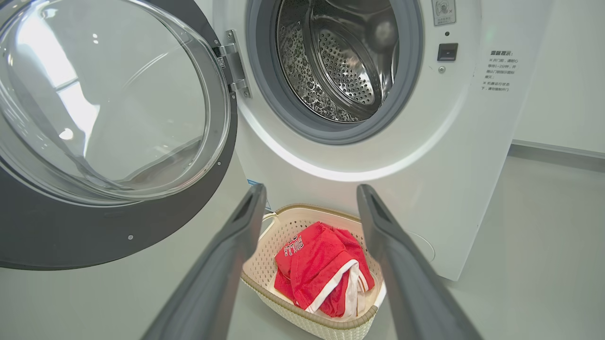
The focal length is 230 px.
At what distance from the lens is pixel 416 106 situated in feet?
1.16

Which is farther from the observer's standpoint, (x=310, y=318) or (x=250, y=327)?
(x=250, y=327)

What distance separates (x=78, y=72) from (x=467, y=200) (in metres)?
0.63

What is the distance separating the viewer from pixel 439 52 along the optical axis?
0.30 meters

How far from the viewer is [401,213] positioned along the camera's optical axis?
45.7 centimetres

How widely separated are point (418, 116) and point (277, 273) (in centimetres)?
46.0

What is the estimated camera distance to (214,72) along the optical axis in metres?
0.45

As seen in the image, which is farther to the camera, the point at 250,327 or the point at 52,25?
the point at 250,327

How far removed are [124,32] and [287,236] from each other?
0.50 meters

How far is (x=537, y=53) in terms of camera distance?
0.23 metres

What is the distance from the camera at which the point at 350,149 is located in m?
0.46

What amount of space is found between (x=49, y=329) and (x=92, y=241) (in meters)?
0.55

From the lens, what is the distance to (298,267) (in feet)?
1.60

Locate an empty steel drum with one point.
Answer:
[340, 56]

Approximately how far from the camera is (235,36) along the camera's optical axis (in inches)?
17.39

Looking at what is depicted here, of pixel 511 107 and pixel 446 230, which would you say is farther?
pixel 446 230

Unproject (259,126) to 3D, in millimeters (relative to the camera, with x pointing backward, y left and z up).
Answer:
(-547, 101, 147)

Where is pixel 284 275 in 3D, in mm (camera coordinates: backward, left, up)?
(-541, 41, -204)
